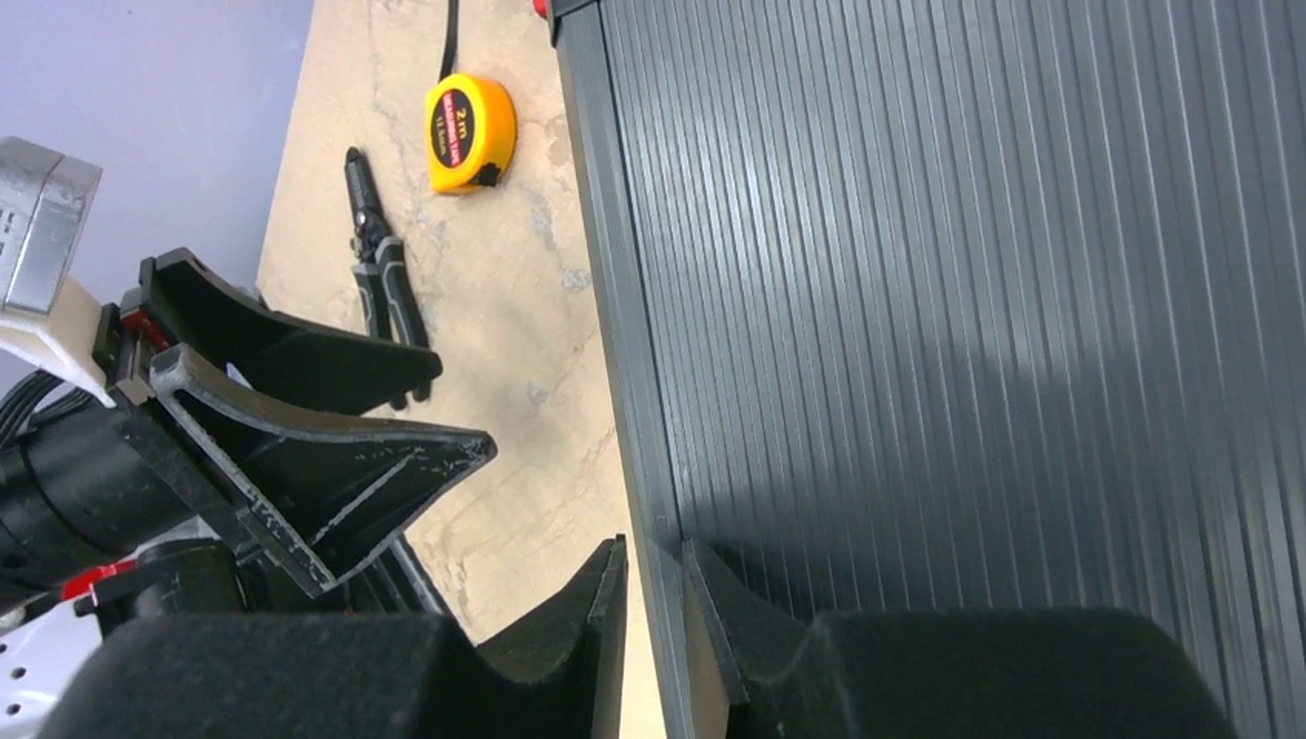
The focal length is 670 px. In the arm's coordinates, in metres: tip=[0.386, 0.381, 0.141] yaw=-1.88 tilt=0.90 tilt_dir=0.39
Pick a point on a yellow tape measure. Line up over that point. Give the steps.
Yellow tape measure: pixel (468, 103)
Going straight down, the gripper lands at: (654, 542)
Gap right in the picture ~ -0.205 m
Gap up in the picture ~ 0.157 m
Picture right, in the arm's axes = (cos(yaw), sin(yaw)) = (cos(-1.88), sin(-1.88)) = (-0.304, -0.953)
Picture up, in the arm's axes = (-sin(yaw), cos(yaw)) = (0.953, -0.304)
Move = gap right * picture right + gap up * picture up = -0.205 * (-0.304, -0.953) + 0.157 * (0.953, -0.304) = (0.212, 0.148) m
Target = tip + move = (0.386, 0.381) + (0.212, 0.148) = (0.598, 0.529) m
Length of the move = sqrt(0.212**2 + 0.148**2) = 0.259 m
Already lined up (within 0.02 m)? 0.259 >= 0.02, so no
